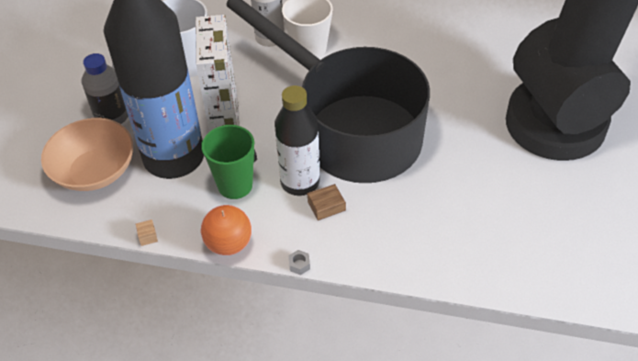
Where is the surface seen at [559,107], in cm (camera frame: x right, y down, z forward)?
(30.3, -9.3, 102.7)

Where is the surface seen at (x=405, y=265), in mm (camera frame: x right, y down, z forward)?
(108, 106, 1012)

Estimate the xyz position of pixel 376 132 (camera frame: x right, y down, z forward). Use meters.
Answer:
(0.082, -0.068, 1.149)

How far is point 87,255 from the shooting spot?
203.6 centimetres

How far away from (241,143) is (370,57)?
0.224m

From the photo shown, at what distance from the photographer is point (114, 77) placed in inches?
44.33

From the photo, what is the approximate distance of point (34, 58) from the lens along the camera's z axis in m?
1.273

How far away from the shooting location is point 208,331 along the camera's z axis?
1.893 metres

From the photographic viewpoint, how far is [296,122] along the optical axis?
987mm

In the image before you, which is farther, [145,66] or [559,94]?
[559,94]

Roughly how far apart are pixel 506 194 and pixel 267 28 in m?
0.399

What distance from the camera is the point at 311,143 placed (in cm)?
101.6

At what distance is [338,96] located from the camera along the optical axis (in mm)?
1185

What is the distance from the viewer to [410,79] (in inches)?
44.36

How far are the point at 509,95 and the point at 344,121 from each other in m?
0.247

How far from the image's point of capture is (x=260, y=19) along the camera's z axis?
1.141 m

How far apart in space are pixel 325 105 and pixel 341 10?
22.5cm

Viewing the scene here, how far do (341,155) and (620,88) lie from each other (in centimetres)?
36.5

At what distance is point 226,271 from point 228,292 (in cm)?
94.9
